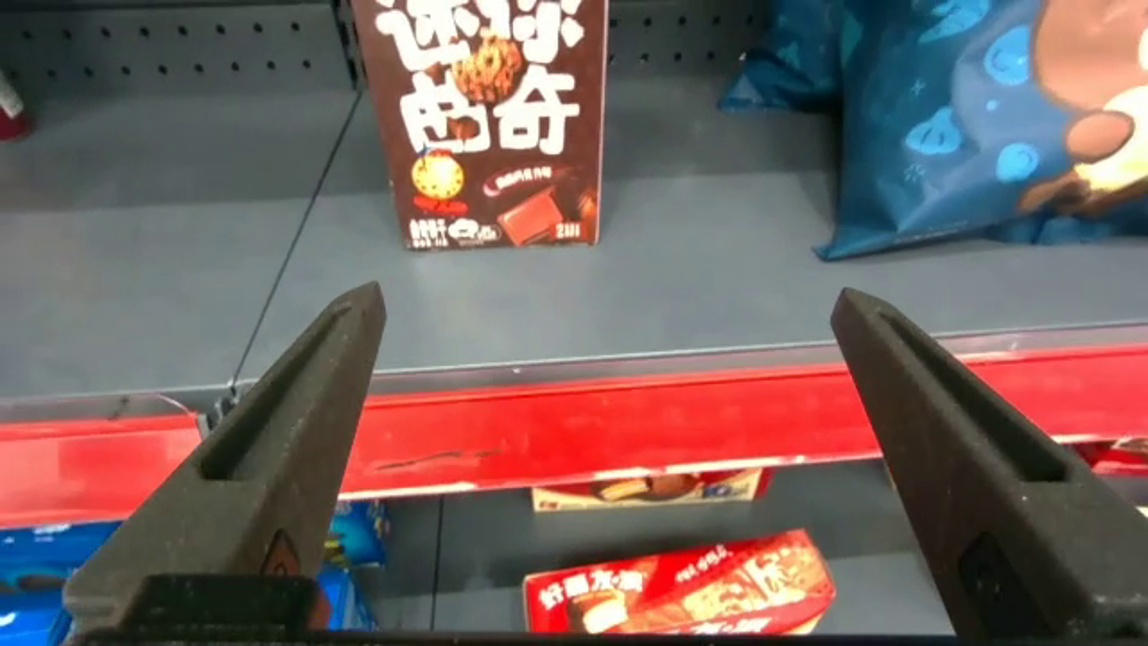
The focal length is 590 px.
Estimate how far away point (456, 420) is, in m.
0.212
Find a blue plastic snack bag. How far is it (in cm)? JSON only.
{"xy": [998, 83], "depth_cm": 22.7}
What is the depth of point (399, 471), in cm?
21.6
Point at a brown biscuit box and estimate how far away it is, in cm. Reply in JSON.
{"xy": [485, 65], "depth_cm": 21.6}
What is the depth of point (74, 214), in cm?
30.0
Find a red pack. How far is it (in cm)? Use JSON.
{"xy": [750, 585], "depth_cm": 46.5}
